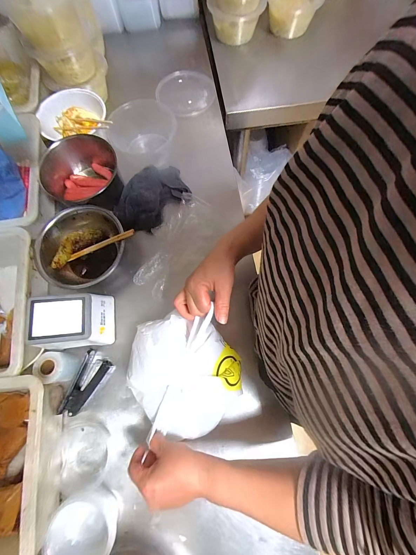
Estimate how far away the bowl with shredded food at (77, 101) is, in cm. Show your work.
Opposite edges: (40, 129), (103, 101)
Actual span ≈ 17.2 cm
Span in the image = √((103 - 40)² + (129 - 101)²) = 69 px
Focal length ≈ 240 px
Distance from the camera = focal length × actual span / span in the image = 240 × 17.2 / 69 = 59.8 cm
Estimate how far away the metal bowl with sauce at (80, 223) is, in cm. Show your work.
Opposite edges: (34, 247), (124, 247)
Actual span ≈ 19.6 cm
Span in the image = 124 - 34 = 90 px
Distance from the camera = focal length × actual span / span in the image = 240 × 19.6 / 90 = 52.3 cm
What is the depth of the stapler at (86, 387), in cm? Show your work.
Opposite edges: (100, 352), (67, 416)
Actual span ≈ 14.1 cm
Span in the image = √((100 - 67)² + (416 - 352)²) = 72 px
Distance from the camera = focal length × actual span / span in the image = 240 × 14.1 / 72 = 47.0 cm
